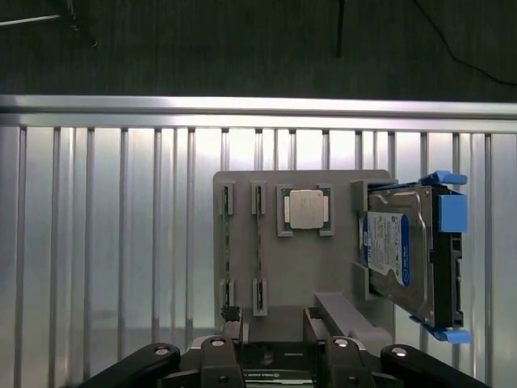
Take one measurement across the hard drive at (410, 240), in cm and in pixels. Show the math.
Real size: about 10.1 cm
Edges: (410, 187), (411, 314)
Apparent size = sqrt((411 - 410)^2 + (314 - 187)^2) = 127 px
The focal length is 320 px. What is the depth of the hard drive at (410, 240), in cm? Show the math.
Depth = focal length * real size / apparent size = 320 * 10.1 / 127 = 25.4 cm
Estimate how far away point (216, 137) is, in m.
0.38
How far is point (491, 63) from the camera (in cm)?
127.4
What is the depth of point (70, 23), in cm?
107.7
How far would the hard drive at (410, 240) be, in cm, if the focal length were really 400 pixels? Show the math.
Depth = focal length * real size / apparent size = 400 * 10.1 / 127 = 31.8 cm
